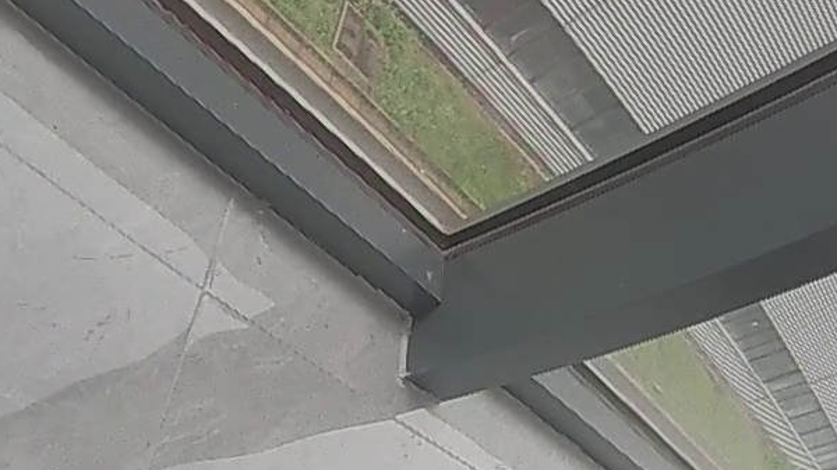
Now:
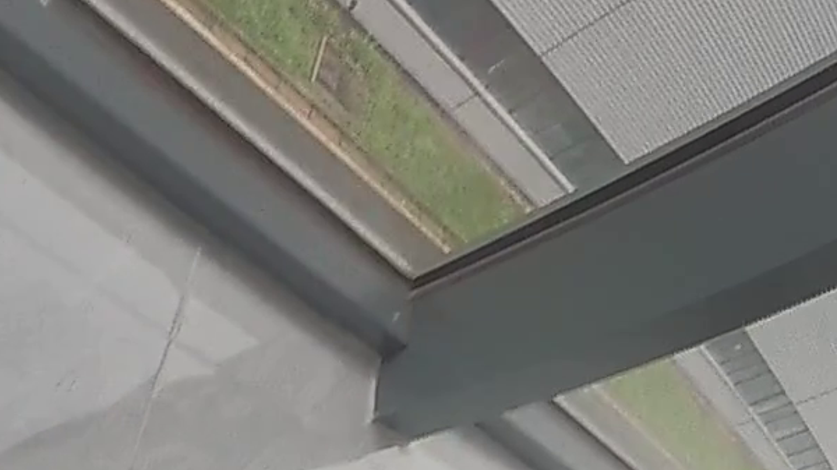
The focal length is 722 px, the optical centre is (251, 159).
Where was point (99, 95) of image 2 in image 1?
[132, 41]
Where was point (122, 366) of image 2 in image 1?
[153, 318]
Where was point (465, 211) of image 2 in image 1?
[484, 179]
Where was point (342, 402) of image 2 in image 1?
[375, 359]
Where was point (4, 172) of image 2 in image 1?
[34, 118]
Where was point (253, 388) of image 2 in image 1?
[284, 344]
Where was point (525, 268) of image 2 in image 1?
[561, 228]
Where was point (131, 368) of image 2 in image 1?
[163, 321]
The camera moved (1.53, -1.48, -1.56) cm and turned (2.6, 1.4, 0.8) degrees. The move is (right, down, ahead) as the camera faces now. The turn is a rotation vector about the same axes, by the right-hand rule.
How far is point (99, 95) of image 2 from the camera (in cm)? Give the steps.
Same point in image 1: (132, 41)
Lens distortion: small
Corrected for the turn = (132, 41) rotated by (-2.6, -1.4, -0.8) degrees = (113, 76)
Shift in y = 76 - 95 = -19 px
Pixels from centre = 76 - 159 = -83 px
Depth = (focal length * move down - pixels from centre * move ahead) / shift = (722 * (-1.48) - (-83) * (-1.56)) / (-19) = (-1068.56 - 129.48) / (-19) = -1198.04 / (-19) = 63.1 cm
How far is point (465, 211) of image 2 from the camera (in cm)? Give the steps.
Same point in image 1: (484, 179)
Lens distortion: small
Corrected for the turn = (484, 179) rotated by (-2.6, -1.4, -0.8) degrees = (466, 208)
Shift in y = 208 - 211 = -3 px, too small to triangulate
Estimated depth ≈ 75.8 cm
